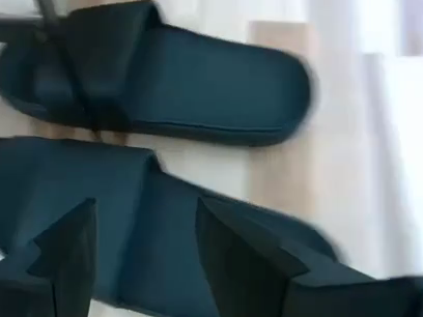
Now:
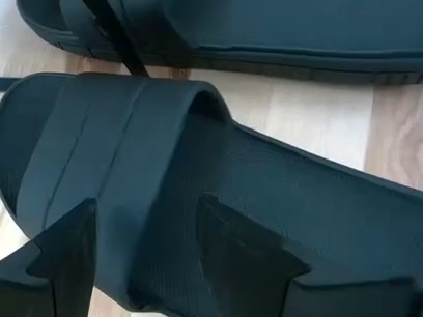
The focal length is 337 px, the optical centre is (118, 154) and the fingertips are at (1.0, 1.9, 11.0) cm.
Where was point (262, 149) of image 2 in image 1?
[187, 190]
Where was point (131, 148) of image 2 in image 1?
[106, 195]
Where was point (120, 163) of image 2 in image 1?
[102, 202]
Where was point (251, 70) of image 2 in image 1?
[170, 135]
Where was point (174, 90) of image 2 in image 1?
[132, 155]
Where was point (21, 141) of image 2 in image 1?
[7, 193]
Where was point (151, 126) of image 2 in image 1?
[118, 180]
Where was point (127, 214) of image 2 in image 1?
[109, 240]
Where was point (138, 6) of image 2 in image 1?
[99, 93]
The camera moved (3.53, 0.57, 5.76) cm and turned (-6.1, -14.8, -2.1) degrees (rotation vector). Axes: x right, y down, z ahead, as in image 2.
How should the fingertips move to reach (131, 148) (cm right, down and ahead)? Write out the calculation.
Match in image 1: (106, 195)
Lens distortion: small
Corrected for the turn = (106, 195) rotated by (6.1, 14.8, 2.1) degrees = (193, 160)
Disparity in x = 193 - 131 = 62 px
Pixels from centre = 193 - 118 = 75 px
Depth = (focal length * move right - pixels from centre * move ahead) / disparity = (337 * 3.53 - 75 * 5.76) / 62 = (1189.61 - 432) / 62 = 757.61 / 62 = 12.2 cm
Right of the camera = (x - centre x) * depth / focal length = (131 - 118) * 12.2 / 337 = 0.5 cm
Down from the camera = (y - centre y) * depth / focal length = (148 - 154) * 12.2 / 337 = -0.2 cm
Offset = (right, down, depth) - fingertips = (0.5, -0.2, 12.2) - (1.0, 1.9, 11.0) = (-0.5, -2.1, 1.2) cm
Would the fingertips close on that exact spot? no
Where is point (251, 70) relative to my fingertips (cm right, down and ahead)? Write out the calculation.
Match in image 1: (170, 135)
Lens distortion: small
Corrected for the turn = (170, 135) rotated by (6.1, 14.8, 2.1) degrees = (268, 99)
Disparity in y = 99 - 70 = 29 px
Pixels from centre = 99 - 154 = -55 px
Depth = (focal length * move down - pixels from centre * move ahead) / disparity = (337 * 0.57 - (-55) * 5.76) / 29 = (192.09 - (-316.8)) / 29 = 508.89 / 29 = 17.5 cm
Right of the camera = (x - centre x) * depth / focal length = (251 - 118) * 17.5 / 337 = 6.9 cm
Down from the camera = (y - centre y) * depth / focal length = (70 - 154) * 17.5 / 337 = -4.4 cm
Offset = (right, down, depth) - fingertips = (6.9, -4.4, 17.5) - (1.0, 1.9, 11.0) = (5.9, -6.3, 6.5) cm
Would the fingertips close on that exact spot? no
